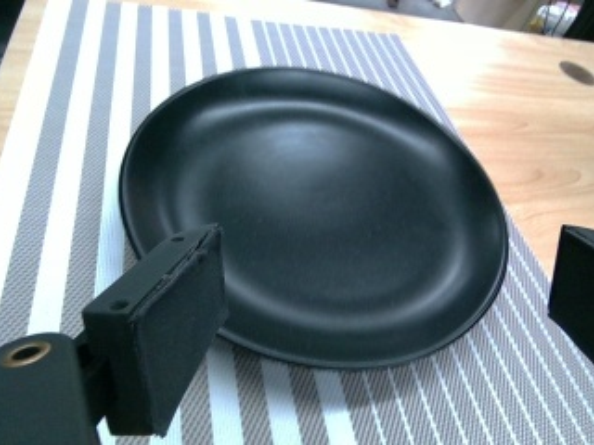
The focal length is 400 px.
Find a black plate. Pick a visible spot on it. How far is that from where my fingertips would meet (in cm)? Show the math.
Where the fingertips would meet: pixel (387, 249), depth ≈ 11.4 cm
Black plate: pixel (284, 152), depth ≈ 25.9 cm
Ahead = object depth - fingertip depth = 25.9 - 11.4 = 14.5 cm
Right of the fingertips ≈ -5.3 cm
Down from the fingertips ≈ -5.2 cm
Total distance = √(ahead² + right² + down²) = √(14.5² + (-5.3)² + (-5.2)²) = 16.3 cm
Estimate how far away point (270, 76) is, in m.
0.268
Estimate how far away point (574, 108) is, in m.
0.419
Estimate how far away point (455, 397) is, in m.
0.194
